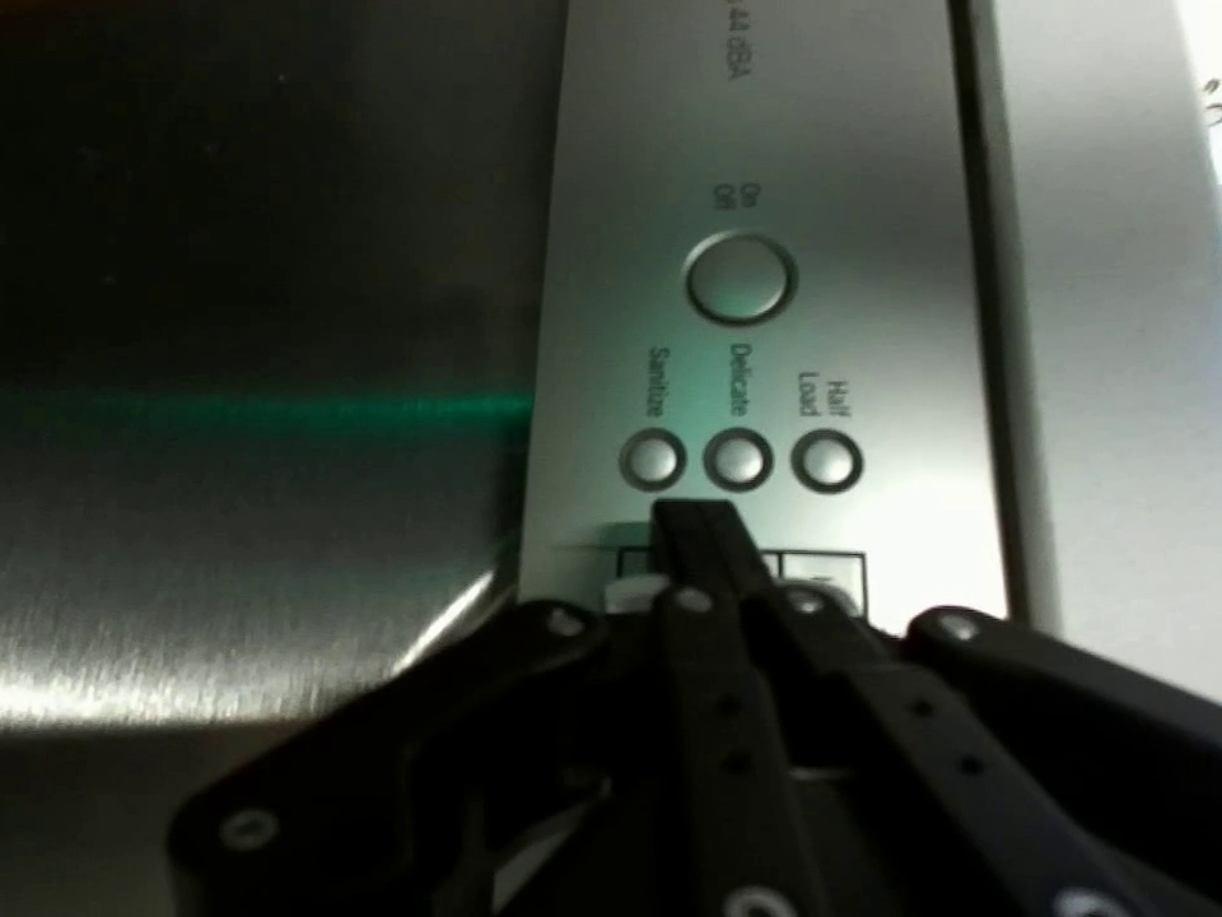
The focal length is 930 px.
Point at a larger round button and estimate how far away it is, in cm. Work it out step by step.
Position in the image: (744, 278)
Opposite edges: (688, 288), (793, 271)
Span in the image = sqrt((793 - 688)^2 + (288 - 271)^2) = 106 px
Physical span ≈ 2.2 cm
Distance = focal length * physical span / span in the image = 930 * 2.2 / 106 = 19.3 cm
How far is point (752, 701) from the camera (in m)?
0.097
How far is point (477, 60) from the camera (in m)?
0.248
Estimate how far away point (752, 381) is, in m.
0.190
